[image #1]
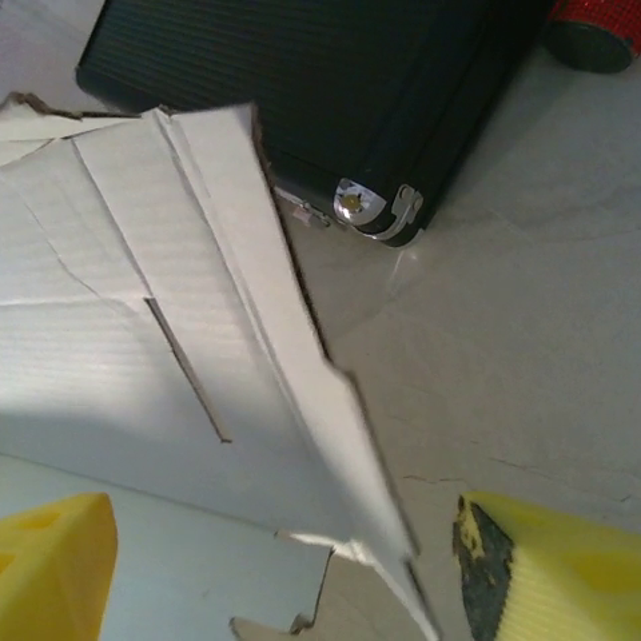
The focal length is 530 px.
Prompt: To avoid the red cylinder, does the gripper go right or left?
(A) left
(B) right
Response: (A)

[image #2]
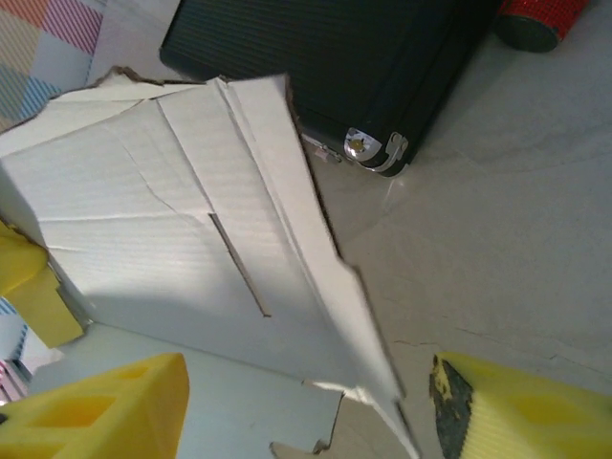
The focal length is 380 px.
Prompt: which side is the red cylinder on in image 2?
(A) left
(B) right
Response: (B)

